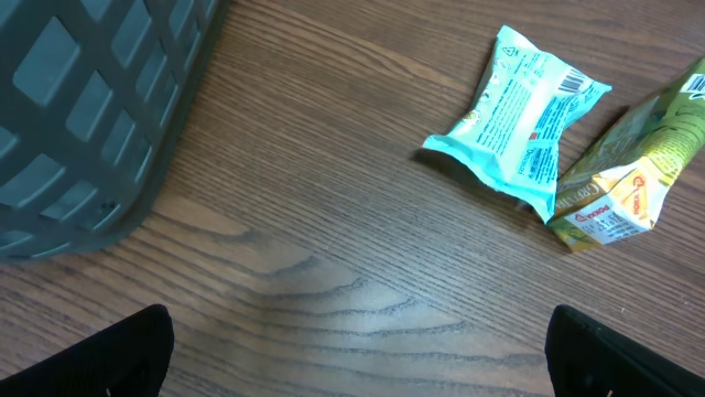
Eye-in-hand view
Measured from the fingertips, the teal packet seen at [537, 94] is 20.8cm away.
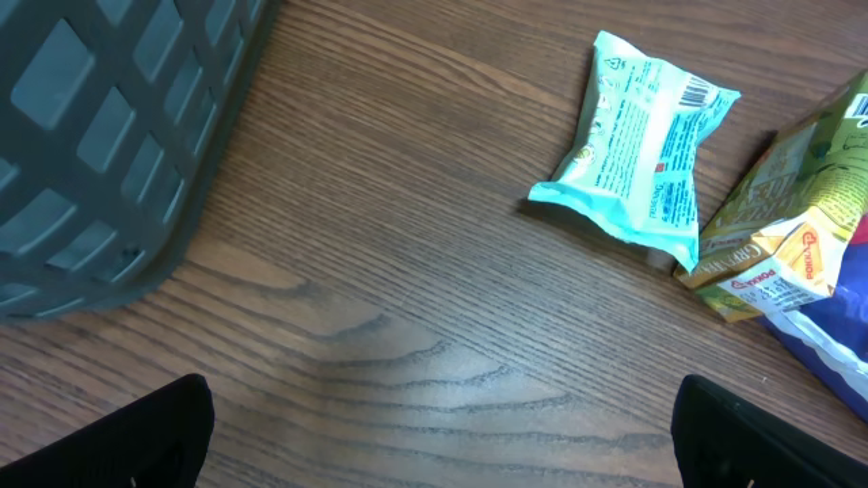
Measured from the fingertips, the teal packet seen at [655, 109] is 21.1cm away.
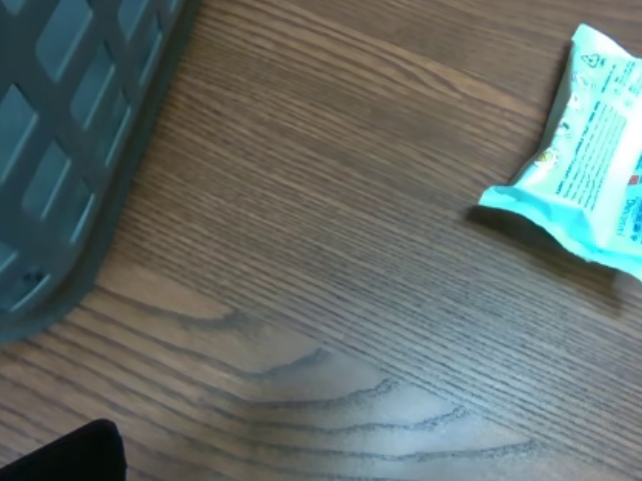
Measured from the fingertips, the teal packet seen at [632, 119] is 20.7cm away.
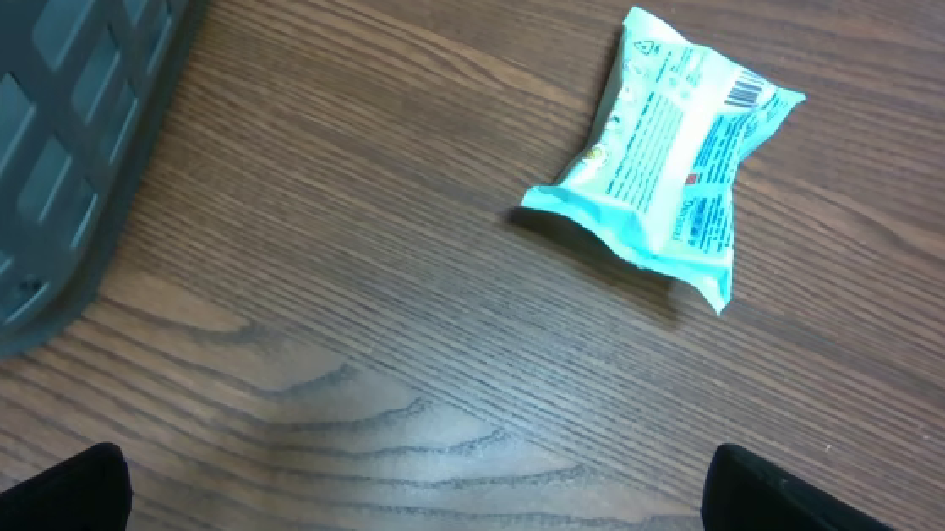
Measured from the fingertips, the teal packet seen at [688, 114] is 20.6cm away.
